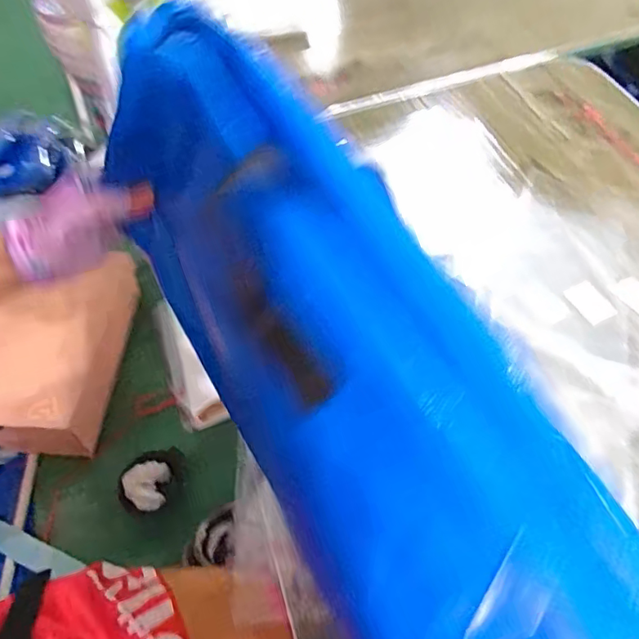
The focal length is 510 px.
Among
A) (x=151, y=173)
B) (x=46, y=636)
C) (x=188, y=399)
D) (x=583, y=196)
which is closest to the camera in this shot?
(x=151, y=173)

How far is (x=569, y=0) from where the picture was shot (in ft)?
2.660

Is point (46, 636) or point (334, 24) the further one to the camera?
point (334, 24)

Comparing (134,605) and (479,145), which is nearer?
(134,605)

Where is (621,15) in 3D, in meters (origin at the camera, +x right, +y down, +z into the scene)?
(0.457, -0.459, 0.766)

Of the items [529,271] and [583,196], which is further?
[583,196]

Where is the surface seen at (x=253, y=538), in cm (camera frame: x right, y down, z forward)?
(-5.3, 17.6, 40.8)

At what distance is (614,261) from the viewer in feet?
1.737

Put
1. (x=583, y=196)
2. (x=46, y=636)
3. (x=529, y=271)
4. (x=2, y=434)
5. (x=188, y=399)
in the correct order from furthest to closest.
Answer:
(x=188, y=399), (x=2, y=434), (x=583, y=196), (x=529, y=271), (x=46, y=636)

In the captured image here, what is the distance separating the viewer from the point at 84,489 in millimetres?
909

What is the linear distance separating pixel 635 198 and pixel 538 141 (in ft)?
0.430

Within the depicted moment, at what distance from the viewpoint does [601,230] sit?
21.91 inches

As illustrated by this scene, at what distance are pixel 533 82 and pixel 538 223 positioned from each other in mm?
271

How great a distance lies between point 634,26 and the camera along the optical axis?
30.19 inches

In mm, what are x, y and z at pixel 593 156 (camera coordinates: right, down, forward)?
(333, -198, 614)

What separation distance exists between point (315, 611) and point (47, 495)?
726 mm

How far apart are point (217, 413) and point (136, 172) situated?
0.662 meters

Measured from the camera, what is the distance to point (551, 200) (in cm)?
58.6

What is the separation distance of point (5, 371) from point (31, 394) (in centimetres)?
9.0

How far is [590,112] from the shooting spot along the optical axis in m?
0.683

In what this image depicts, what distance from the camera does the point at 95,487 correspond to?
91.1 centimetres

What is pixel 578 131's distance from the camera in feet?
2.124

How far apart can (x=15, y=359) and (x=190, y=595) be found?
0.661 m
